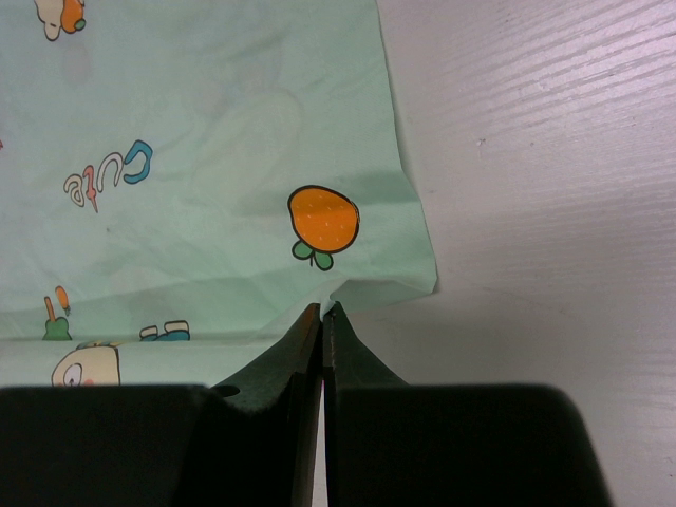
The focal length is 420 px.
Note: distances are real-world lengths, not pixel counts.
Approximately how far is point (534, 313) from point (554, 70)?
0.082 meters

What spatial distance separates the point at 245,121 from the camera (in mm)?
196

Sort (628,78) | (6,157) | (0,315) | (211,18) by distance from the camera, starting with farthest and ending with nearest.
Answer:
1. (0,315)
2. (6,157)
3. (211,18)
4. (628,78)

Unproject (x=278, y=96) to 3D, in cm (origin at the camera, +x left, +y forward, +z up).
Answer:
(2.7, 18.4, 7.1)

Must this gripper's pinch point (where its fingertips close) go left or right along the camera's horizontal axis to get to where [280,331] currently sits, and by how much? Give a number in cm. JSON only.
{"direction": "left", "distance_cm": 2.5}

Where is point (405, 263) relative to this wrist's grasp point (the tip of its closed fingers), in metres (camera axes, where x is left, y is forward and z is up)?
(-0.032, 0.021, 0.016)

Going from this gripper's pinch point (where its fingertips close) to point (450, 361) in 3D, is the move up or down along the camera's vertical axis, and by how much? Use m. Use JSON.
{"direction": "down", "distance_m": 0.023}

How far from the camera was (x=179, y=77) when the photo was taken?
21.2 centimetres

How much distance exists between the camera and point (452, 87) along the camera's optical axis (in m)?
0.148

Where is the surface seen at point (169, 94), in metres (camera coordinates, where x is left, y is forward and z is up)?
(0.089, 0.217, 0.085)

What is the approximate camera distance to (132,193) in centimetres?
24.9

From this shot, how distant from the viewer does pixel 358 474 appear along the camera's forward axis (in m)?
0.029

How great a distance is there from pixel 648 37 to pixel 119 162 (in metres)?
0.256

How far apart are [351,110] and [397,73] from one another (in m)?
0.023

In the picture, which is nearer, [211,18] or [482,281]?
[482,281]

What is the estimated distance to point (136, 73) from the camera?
0.746 ft

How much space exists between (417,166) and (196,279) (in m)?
0.142

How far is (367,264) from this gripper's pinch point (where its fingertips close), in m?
0.037

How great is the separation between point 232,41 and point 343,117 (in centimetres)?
6.9

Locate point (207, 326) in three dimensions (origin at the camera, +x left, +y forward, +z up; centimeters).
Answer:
(7.6, 23.9, -4.0)

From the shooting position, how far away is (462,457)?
1.18 inches

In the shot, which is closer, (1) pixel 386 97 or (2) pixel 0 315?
(1) pixel 386 97

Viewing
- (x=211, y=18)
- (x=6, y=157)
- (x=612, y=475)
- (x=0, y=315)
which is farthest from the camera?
(x=0, y=315)

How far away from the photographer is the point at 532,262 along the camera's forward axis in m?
0.146

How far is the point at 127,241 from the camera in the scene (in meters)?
0.261

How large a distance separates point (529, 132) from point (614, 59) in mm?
30
